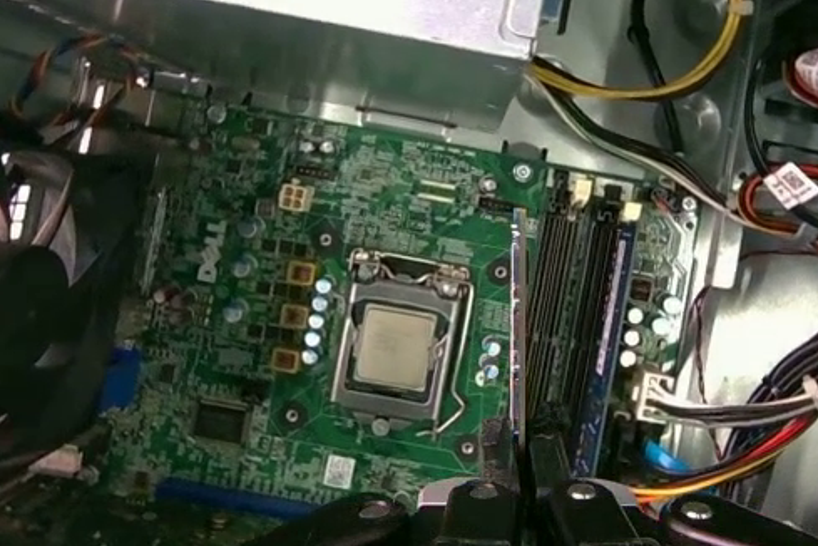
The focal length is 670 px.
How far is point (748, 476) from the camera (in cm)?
23.2
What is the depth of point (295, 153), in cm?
28.2
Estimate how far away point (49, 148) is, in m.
0.191
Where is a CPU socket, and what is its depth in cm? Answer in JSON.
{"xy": [409, 303], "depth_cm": 27.6}
